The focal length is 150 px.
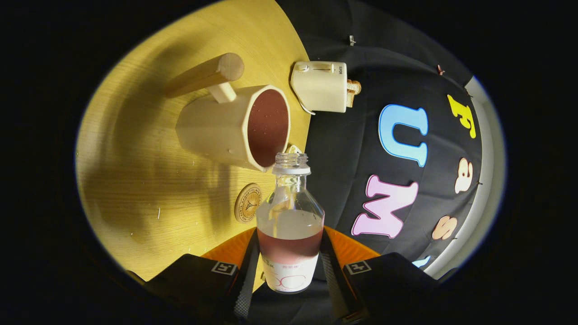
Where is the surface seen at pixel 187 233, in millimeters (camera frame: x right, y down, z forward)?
(-126, 89, 125)

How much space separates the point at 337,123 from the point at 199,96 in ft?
2.035

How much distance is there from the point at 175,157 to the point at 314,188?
60.8 cm

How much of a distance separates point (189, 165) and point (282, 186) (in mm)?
110

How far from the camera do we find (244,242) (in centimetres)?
10.5

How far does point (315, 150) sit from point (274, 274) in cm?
60.8

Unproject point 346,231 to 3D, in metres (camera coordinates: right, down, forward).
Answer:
(0.260, 0.355, 0.634)

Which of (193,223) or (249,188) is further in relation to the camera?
(249,188)

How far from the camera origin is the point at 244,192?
0.764 ft

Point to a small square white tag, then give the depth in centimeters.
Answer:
(224,268), 5.9 centimeters

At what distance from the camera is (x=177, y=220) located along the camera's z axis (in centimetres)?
11.4

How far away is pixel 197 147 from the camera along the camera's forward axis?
0.337ft

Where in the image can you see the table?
(135, 180)

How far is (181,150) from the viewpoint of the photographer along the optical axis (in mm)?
120

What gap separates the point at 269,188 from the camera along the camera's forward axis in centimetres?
32.3

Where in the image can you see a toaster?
(320, 87)

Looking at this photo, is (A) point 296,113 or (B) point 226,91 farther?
(A) point 296,113

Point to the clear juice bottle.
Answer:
(290, 216)

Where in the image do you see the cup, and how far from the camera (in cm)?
(235,128), 7.5 cm

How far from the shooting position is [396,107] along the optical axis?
0.551 meters

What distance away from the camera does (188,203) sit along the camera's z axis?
13.2cm

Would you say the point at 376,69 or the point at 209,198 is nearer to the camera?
the point at 209,198

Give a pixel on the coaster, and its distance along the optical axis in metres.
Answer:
[247, 202], 0.240 metres
